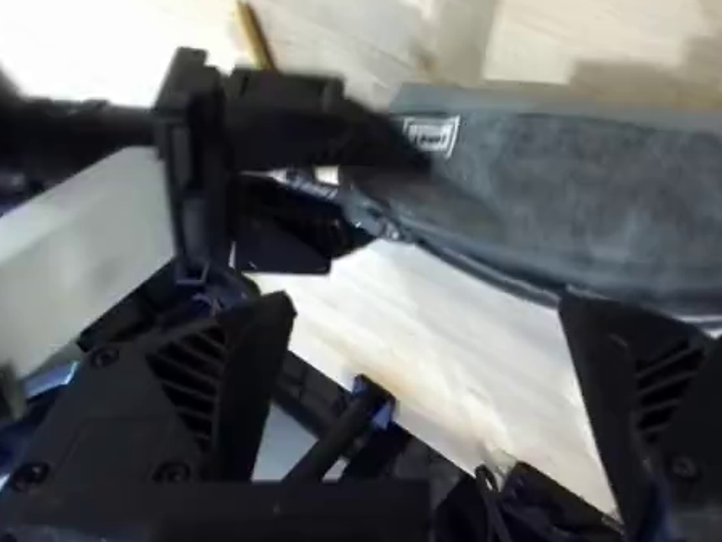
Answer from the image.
Along the camera's viewing axis, the spot at pixel column 422, row 192 is 29 centimetres out.
In this photo, of the bag at column 626, row 193 and the spot at pixel column 200, row 53, the more distant one is the spot at pixel column 200, row 53.
The bag at column 626, row 193 and the spot at pixel column 422, row 192 sit about 9 centimetres from each other.
A string stretched from the spot at pixel column 397, row 314 to the spot at pixel column 537, row 402 would measure 13 centimetres.
Going straight from the spot at pixel column 404, row 155 to the spot at pixel column 714, row 214 covers 15 centimetres.
